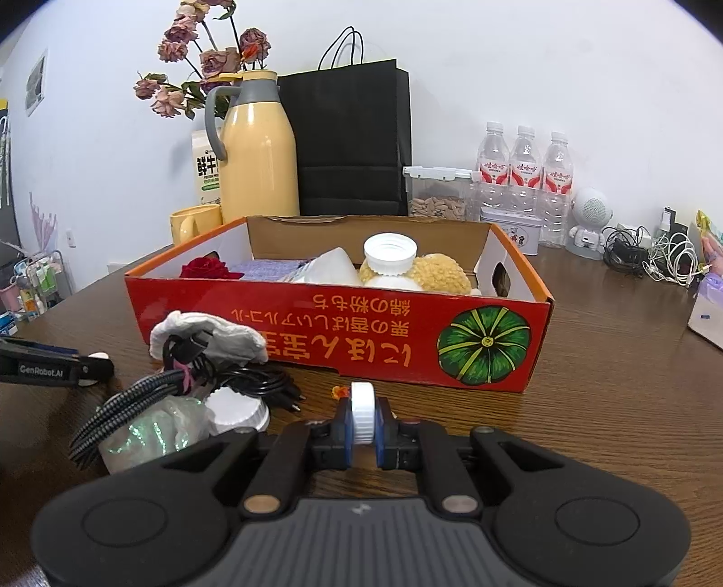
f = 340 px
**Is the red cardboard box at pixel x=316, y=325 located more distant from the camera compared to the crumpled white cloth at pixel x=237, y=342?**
Yes.

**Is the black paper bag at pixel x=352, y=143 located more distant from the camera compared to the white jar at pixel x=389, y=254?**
Yes.

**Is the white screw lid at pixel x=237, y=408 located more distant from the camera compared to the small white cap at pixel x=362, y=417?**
Yes.

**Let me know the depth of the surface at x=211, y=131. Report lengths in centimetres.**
~44.6 centimetres.

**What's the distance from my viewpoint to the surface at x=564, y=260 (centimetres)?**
~50.6 centimetres.

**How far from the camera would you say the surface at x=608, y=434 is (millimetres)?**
~164 millimetres.

